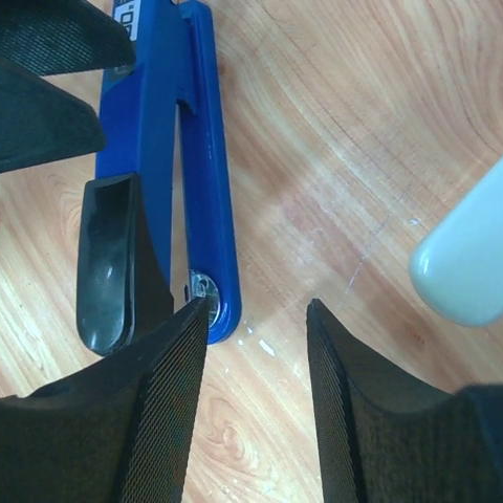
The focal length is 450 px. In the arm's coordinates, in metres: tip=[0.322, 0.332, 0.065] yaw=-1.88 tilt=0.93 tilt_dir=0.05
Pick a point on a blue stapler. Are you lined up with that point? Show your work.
Blue stapler: at (169, 83)
Spot straight below the gripper: (306, 293)
Error right in the image ≈ -0.046 m
Error up in the image ≈ 0.084 m
Image right, in the arm's axes = (cos(yaw), sin(yaw)) = (cos(-1.88), sin(-1.88)) = (-0.304, -0.953)
Image up, in the arm's axes = (-sin(yaw), cos(yaw)) = (0.953, -0.304)
Move = error right × image right + error up × image up = -0.046 × (-0.304, -0.953) + 0.084 × (0.953, -0.304) = (0.094, 0.018) m
New position = tip + move = (0.322, 0.332) + (0.094, 0.018) = (0.416, 0.350) m
Distance to move = √(0.094² + 0.018²) = 0.096 m
Lined up (within 0.02 m)? 0.096 ≥ 0.02, so no
